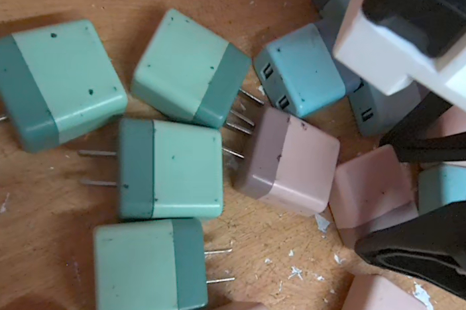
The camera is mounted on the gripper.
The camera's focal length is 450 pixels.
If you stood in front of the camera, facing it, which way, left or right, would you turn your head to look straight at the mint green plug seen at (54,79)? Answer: right
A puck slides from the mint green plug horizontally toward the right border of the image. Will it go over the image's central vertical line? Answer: yes
